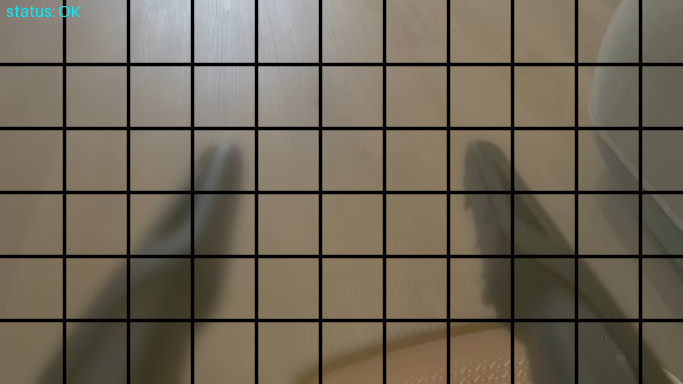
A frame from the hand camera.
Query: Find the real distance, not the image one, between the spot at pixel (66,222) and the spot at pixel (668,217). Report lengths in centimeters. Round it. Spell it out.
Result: seventy-four centimetres
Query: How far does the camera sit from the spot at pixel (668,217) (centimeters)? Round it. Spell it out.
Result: sixty centimetres
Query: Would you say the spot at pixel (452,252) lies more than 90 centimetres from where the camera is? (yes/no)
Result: no
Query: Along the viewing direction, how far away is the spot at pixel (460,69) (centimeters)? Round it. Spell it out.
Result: one hundred one centimetres
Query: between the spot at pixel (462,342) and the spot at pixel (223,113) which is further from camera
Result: the spot at pixel (223,113)
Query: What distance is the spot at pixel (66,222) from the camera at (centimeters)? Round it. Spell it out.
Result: eighty centimetres
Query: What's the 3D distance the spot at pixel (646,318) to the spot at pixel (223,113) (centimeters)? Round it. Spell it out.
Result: sixty-eight centimetres
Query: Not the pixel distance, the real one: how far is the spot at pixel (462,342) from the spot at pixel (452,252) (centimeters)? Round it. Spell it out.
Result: twenty-five centimetres
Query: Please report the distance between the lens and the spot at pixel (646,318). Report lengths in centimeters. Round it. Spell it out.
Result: sixty-three centimetres
